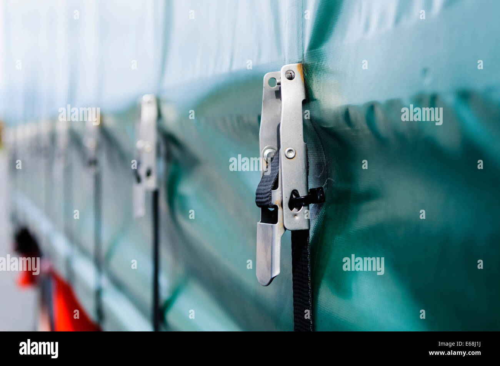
Input: camera-to-blurred metal latch seen at (145, 153) minus camera-to-metal tension latch seen at (290, 166) in meters? Roughly is fine. Answer in a sentence.
Output: The blurred metal latch seen at (145, 153) sits 0.25 metres further back.
Input: What is the true 3D distance from the metal tension latch seen at (290, 166) to pixel (333, 136) in meters? Roughly is fine. Tell me briefly.
Output: 0.04 metres or so.
Input: How far off is pixel (413, 171) from whoever took this picture in meters? Roughly is fine. Tell me briefly.
Output: 0.49 metres, roughly.
Input: Find the distance between pixel (333, 136) and the camera. In meters, please. Roughly is fine. Tell me briefly.
Output: Roughly 0.53 metres.
